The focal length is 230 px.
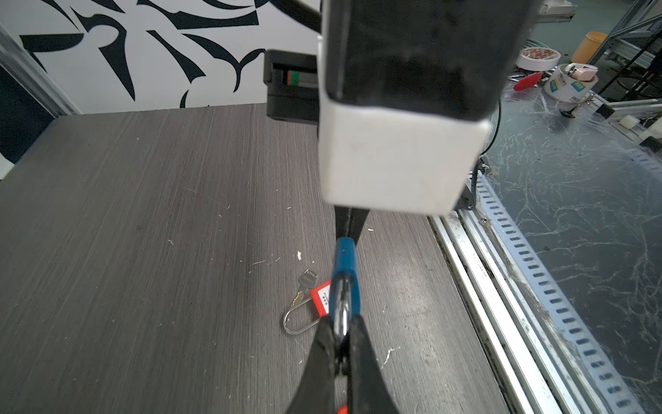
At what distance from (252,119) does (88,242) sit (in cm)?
33.5

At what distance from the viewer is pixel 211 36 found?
497 mm

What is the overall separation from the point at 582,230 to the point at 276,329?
483mm

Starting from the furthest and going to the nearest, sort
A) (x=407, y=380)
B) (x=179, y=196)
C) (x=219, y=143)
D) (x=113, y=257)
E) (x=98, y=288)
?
(x=219, y=143) > (x=179, y=196) > (x=113, y=257) > (x=98, y=288) > (x=407, y=380)

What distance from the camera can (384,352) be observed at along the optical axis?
0.271 metres

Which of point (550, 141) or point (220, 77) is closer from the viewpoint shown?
point (550, 141)

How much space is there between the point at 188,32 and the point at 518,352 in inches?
29.70

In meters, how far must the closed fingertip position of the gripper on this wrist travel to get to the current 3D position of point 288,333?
0.216

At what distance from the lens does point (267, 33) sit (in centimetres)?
51.2

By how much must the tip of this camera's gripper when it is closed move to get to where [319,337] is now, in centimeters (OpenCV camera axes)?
(-0.6, -0.6, -1.6)

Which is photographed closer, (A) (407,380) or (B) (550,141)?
(A) (407,380)

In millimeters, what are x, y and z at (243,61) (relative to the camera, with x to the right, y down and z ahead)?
(-226, -298, 544)

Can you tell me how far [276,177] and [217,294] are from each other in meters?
0.197

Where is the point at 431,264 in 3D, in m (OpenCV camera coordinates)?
(0.133, 0.090, 0.336)

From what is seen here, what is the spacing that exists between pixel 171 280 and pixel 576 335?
520 mm

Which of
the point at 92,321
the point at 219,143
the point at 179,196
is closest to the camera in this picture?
the point at 92,321

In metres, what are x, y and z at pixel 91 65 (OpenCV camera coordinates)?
(-0.533, -0.263, 0.495)

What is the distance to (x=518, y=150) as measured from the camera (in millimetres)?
474

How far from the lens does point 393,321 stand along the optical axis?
0.291m

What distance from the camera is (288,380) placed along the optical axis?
25.2 centimetres

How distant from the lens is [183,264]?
0.322 meters

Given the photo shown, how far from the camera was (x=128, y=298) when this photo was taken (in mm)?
294

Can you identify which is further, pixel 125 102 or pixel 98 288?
pixel 125 102

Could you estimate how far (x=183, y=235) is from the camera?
0.347 m

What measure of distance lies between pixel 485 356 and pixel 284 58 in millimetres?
349

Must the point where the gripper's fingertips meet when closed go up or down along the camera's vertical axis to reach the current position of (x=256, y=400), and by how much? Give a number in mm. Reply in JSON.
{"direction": "down", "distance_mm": 147}

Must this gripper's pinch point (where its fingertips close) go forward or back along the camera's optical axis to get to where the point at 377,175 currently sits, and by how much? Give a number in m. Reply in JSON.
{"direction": "back", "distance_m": 0.051}
